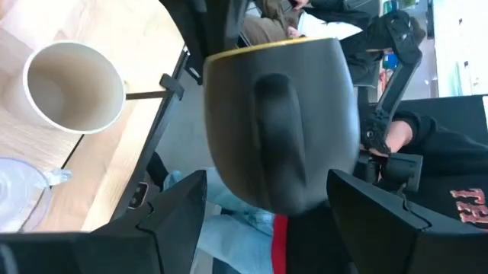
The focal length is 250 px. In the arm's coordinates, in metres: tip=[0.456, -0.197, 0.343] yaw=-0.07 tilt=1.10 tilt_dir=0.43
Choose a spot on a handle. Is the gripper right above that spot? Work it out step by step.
Handle: pixel (278, 137)
Going straight down, the gripper lands at: (47, 172)
Error right in the picture ≈ 0.016 m
Error up in the picture ≈ 0.022 m
Picture right, in the arm's axes = (cos(yaw), sin(yaw)) = (cos(-0.07), sin(-0.07)) = (0.998, -0.070)
Picture up, in the arm's axes = (-sin(yaw), cos(yaw)) = (0.070, 0.998)
Move = error right · picture right + error up · picture up = 0.016 · (0.998, -0.070) + 0.022 · (0.070, 0.998) = (0.018, 0.021) m
Goal = tip + move = (0.456, -0.197) + (0.018, 0.021) = (0.474, -0.176) m
Length of the move = √(0.018² + 0.021²) = 0.028 m
Lined up (within 0.02 m)? 0.028 ≥ 0.02, so no
